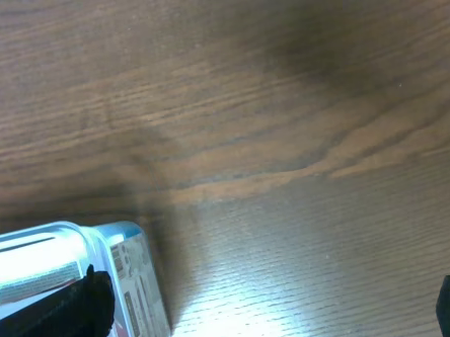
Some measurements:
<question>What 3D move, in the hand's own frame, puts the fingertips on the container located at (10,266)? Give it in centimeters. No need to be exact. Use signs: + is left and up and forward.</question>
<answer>18, -7, 10</answer>
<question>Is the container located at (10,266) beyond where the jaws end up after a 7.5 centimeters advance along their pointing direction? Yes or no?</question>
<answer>yes</answer>
